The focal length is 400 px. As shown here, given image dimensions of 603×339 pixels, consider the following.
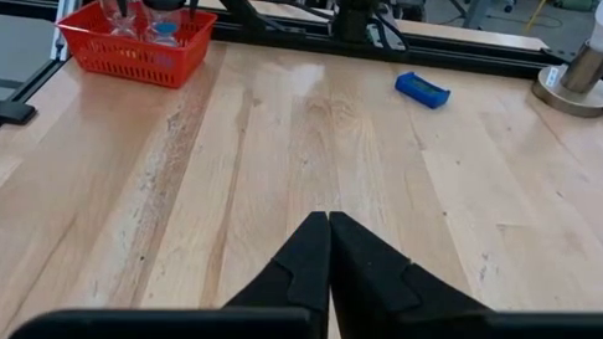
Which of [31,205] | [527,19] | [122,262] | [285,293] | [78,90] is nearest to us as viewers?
[285,293]

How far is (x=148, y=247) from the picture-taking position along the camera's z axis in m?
0.295

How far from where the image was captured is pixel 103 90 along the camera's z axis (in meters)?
0.441

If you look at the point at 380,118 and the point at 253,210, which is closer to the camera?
the point at 253,210

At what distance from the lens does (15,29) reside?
2.278 meters

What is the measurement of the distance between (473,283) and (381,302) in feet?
0.935

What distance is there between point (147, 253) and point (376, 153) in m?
0.244

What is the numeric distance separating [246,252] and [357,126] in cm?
21.6

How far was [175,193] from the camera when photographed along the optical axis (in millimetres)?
340

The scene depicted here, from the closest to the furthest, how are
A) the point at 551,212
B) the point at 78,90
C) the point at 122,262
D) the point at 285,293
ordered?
the point at 285,293 → the point at 122,262 → the point at 551,212 → the point at 78,90

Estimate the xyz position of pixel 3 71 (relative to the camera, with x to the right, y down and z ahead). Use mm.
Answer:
(-1506, -494, 1942)

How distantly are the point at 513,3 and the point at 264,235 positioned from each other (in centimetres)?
390.7

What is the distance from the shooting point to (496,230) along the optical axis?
36.0cm

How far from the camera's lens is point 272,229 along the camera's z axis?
1.069ft

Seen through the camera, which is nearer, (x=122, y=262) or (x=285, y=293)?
(x=285, y=293)

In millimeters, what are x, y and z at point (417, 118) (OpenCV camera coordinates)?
(138, -61, 484)

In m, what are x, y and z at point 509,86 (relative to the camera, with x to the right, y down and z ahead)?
(0.300, -0.120, 0.586)

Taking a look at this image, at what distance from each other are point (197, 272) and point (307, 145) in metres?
0.180

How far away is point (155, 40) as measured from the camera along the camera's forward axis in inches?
17.90

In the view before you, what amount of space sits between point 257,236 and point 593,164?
0.395 metres

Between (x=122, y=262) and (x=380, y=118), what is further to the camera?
(x=380, y=118)

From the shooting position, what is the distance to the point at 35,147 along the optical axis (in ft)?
1.171

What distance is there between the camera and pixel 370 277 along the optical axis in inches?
2.73
